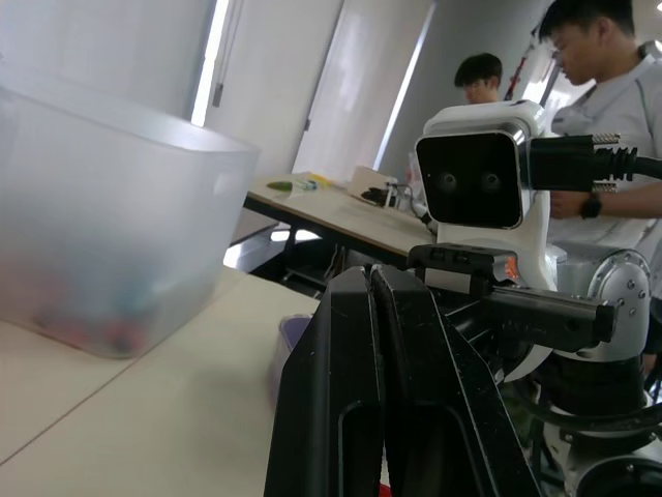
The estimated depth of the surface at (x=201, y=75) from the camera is 118.3 cm.
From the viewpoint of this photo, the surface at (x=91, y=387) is 36.6 cm away.
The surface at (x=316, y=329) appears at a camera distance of 7.0 cm.
